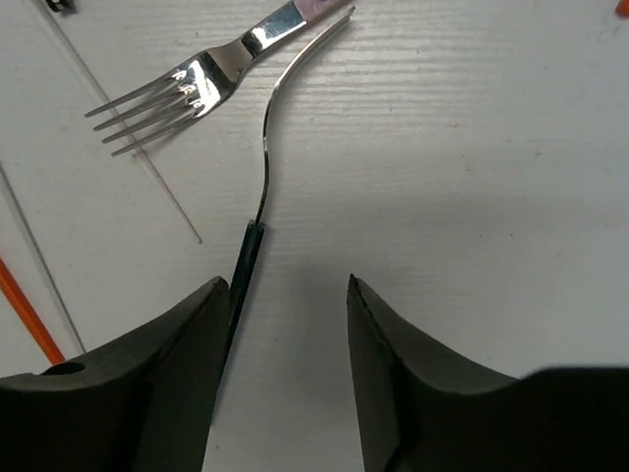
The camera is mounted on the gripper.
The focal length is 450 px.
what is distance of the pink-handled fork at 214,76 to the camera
20.3 centimetres
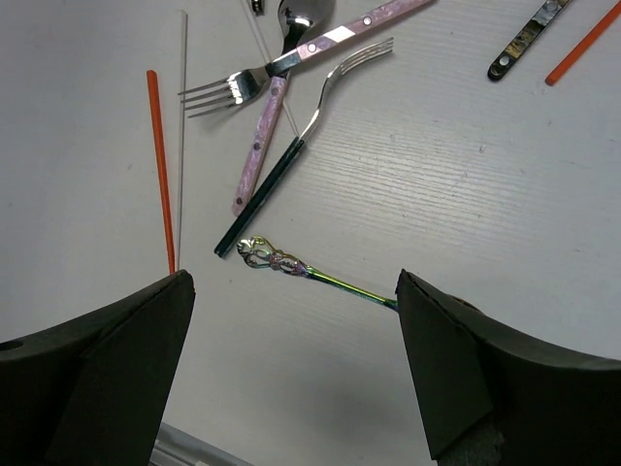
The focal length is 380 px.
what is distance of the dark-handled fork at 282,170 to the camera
29.8 centimetres
